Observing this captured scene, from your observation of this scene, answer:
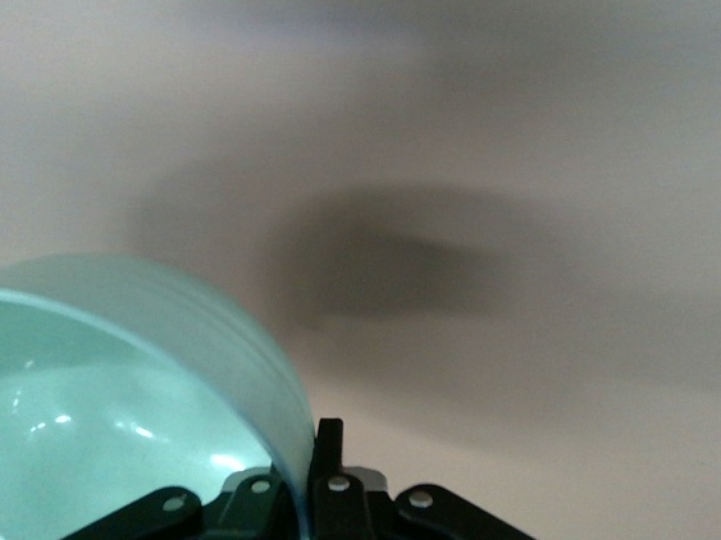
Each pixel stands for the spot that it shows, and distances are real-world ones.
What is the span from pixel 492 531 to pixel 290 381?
6.3 cm

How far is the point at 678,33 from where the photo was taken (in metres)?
0.12

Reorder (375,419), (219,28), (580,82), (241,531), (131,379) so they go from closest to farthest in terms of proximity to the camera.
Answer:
(241,531)
(580,82)
(219,28)
(131,379)
(375,419)

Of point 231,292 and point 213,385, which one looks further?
point 231,292

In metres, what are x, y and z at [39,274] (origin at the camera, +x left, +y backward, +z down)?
(0.077, -0.115, 0.001)

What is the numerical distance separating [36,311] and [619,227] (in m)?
0.18

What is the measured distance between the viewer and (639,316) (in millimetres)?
168

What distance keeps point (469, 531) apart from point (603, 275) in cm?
10.1

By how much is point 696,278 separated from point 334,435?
0.12 metres

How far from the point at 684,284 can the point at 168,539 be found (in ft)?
0.53

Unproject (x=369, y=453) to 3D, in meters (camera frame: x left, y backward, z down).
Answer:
(-0.005, -0.265, 0.098)

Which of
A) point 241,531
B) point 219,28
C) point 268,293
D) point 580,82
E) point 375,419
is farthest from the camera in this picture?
point 375,419

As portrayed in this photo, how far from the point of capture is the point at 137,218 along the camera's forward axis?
0.22 meters

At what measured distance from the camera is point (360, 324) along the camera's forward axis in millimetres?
215

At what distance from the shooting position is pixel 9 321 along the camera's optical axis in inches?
5.81

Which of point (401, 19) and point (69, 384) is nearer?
point (401, 19)

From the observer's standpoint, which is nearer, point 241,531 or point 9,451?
point 241,531

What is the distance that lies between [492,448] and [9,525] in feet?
0.62

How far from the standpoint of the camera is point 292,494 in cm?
12.1

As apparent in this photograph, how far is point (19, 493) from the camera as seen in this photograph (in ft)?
0.53

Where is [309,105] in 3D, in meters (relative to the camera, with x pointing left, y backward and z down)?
(0.017, -0.163, -0.055)

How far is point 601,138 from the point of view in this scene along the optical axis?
5.58 inches

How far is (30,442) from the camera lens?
0.17m
